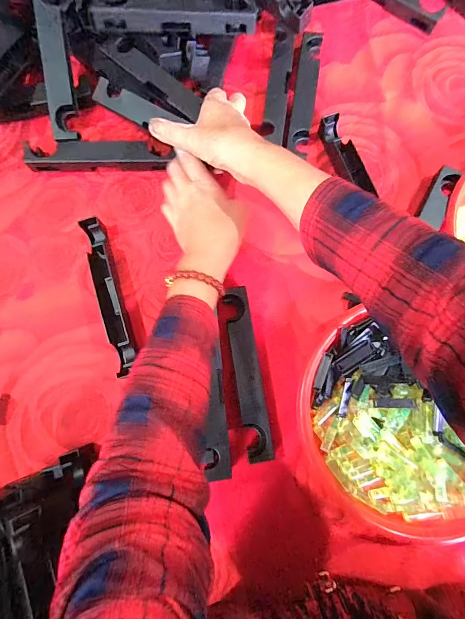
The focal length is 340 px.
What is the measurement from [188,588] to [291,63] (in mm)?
577

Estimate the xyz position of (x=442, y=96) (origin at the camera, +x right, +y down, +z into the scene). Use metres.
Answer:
(0.297, -0.301, 0.477)

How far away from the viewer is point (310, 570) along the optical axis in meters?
0.367

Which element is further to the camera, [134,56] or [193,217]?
[134,56]

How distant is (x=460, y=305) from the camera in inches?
9.15

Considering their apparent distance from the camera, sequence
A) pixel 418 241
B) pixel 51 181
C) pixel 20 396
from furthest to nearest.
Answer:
pixel 51 181
pixel 20 396
pixel 418 241

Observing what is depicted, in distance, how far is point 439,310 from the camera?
23.7 centimetres

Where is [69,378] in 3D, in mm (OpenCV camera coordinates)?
(-196, 83, 407)

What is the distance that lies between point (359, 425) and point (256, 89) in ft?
1.525

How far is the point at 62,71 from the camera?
43.2 centimetres

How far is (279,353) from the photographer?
0.410 metres

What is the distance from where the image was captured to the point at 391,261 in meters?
0.256

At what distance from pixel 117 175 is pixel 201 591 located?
0.451 metres

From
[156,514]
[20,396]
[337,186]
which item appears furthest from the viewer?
[20,396]

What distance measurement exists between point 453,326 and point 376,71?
441 mm

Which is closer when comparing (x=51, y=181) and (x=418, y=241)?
(x=418, y=241)

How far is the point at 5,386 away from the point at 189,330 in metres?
0.260

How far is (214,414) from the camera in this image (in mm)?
367

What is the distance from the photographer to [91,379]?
0.408 meters

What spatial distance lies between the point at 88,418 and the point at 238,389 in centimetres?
18.1

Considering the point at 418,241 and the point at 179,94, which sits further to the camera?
the point at 179,94

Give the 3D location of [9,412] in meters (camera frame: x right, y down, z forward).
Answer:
(-0.260, 0.120, 0.394)

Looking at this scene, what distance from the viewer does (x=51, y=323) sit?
1.363ft
